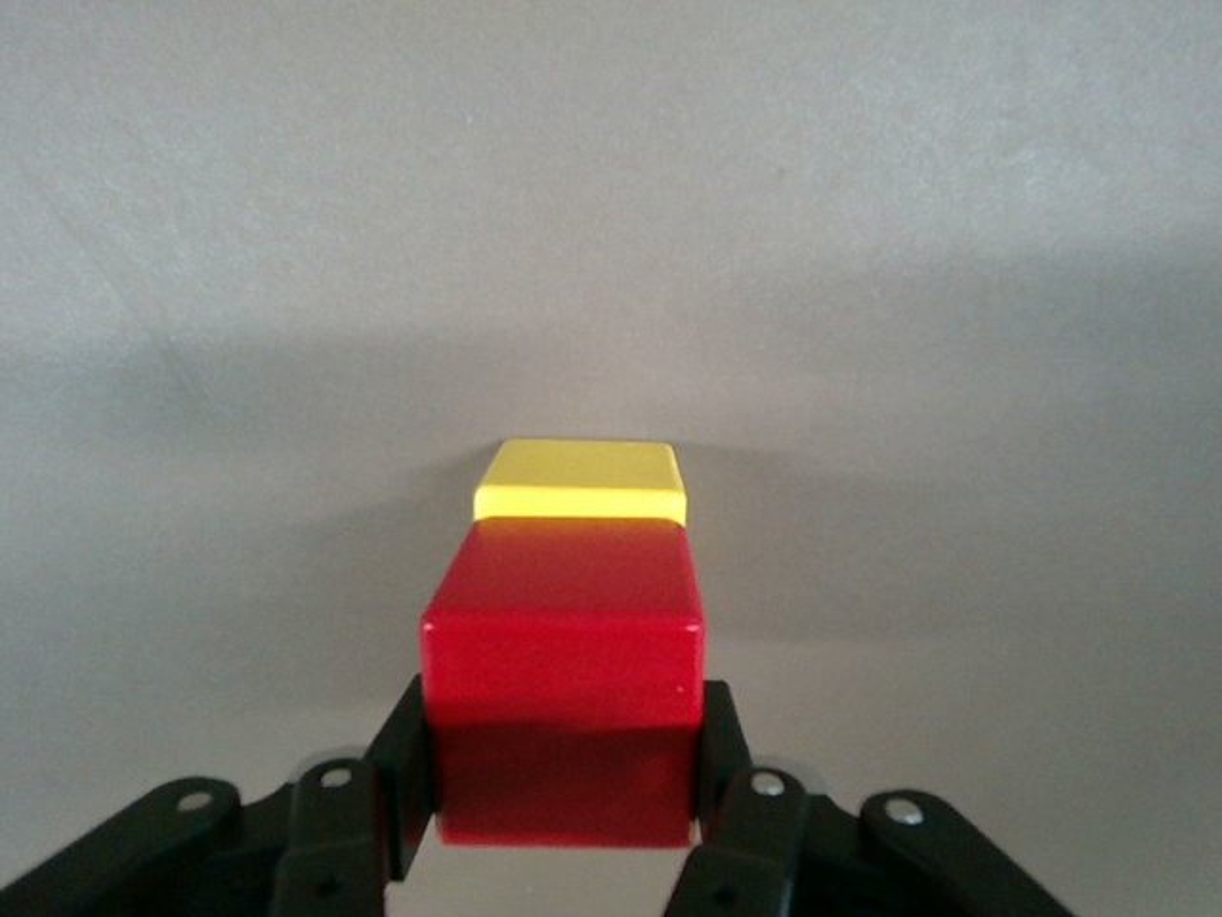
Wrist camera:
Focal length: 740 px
> Could a parallel gripper set to 2.1 centimeters close around the red block seen at (560, 652)?
(a) No (b) Yes
a
> If I'm looking through this camera, how far away is the red block seen at (560, 652)?
(a) 13.0 centimeters (b) 9.2 centimeters
a
> In the actual world, the red block seen at (560, 652) is how far from the yellow block seen at (581, 478)?
(a) 13.8 centimeters (b) 62.6 centimeters (c) 6.5 centimeters (d) 29.4 centimeters
c
